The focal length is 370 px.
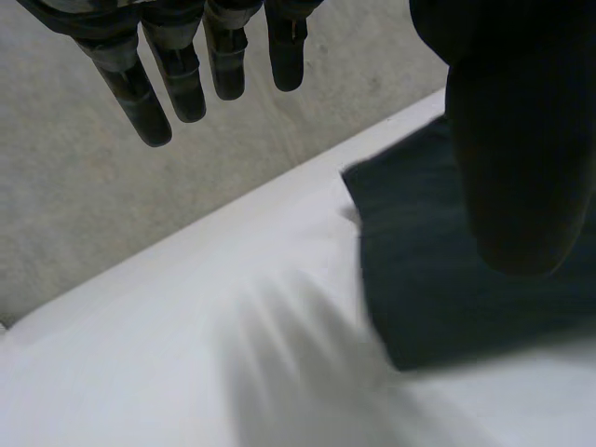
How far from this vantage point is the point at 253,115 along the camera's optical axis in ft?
2.136

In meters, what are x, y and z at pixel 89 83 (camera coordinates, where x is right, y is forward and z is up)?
(-0.319, 0.553, 0.219)

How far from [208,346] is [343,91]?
0.549 m

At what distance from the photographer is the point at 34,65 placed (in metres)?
0.525

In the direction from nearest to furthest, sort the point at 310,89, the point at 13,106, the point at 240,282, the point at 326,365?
1. the point at 326,365
2. the point at 240,282
3. the point at 13,106
4. the point at 310,89

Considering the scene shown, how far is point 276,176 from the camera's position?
69.3cm

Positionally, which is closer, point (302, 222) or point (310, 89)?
point (302, 222)

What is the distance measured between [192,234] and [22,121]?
0.296m

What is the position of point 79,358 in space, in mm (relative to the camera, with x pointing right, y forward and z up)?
(-233, 385, -140)

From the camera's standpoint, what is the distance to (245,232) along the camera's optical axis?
0.528m

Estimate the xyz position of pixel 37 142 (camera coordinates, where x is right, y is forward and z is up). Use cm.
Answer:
(-39.7, 55.0, 12.7)

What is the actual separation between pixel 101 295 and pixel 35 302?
17.9cm

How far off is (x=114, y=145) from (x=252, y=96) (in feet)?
0.804

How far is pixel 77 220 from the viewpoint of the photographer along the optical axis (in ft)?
1.960

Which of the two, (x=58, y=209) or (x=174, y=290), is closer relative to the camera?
(x=174, y=290)

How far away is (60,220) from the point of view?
589 mm

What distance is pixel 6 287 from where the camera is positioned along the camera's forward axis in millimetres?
587

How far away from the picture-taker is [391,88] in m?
0.729

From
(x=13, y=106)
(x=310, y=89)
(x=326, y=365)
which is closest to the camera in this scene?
(x=326, y=365)

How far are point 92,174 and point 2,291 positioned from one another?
0.241 metres

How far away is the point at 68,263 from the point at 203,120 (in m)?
0.331

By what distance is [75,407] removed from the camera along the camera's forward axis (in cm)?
31.0

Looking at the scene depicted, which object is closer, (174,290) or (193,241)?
(174,290)
